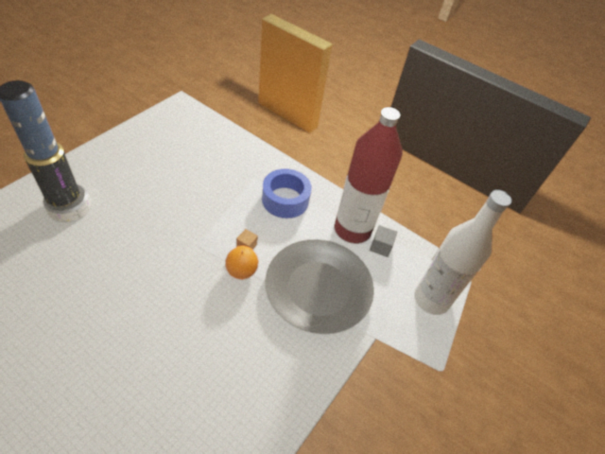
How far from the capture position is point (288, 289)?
34.06 inches

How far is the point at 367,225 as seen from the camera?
3.001 ft

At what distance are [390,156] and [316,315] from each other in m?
0.324

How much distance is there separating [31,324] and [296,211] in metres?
0.539

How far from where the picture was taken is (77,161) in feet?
3.344

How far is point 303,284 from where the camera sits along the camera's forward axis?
877 millimetres

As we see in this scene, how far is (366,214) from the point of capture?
88.3 cm

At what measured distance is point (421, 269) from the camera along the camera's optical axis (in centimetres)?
93.9

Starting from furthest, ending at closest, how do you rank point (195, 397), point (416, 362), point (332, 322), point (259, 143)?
point (416, 362) > point (259, 143) > point (332, 322) > point (195, 397)

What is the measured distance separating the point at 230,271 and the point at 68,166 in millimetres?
370

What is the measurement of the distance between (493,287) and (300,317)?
1.223 metres

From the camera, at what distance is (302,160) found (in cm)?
210.7

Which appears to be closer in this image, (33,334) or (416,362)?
(33,334)

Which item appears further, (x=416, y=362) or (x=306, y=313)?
(x=416, y=362)

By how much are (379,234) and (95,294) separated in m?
0.565

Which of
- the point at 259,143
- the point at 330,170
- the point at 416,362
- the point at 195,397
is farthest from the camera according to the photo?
the point at 330,170

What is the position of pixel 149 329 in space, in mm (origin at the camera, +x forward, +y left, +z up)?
(787, 271, -182)

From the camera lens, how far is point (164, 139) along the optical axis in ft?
3.604

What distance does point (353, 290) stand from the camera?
2.879 feet

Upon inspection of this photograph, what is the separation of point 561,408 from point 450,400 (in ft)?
1.270

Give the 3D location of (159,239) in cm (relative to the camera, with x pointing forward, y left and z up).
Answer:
(91.0, 29.4, -2.6)

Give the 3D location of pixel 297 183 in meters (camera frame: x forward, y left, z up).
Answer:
(1.017, 0.012, 0.099)
